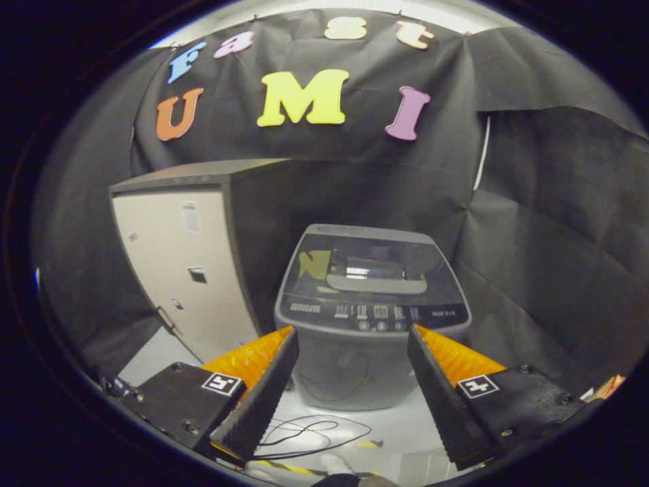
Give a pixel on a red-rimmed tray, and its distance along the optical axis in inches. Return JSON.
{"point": null, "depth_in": null}

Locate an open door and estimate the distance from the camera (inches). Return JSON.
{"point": null, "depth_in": null}

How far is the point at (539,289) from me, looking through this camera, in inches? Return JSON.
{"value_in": 15.7}

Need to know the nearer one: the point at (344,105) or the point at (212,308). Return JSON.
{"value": "point at (212,308)"}

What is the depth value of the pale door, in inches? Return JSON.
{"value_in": 14.5}

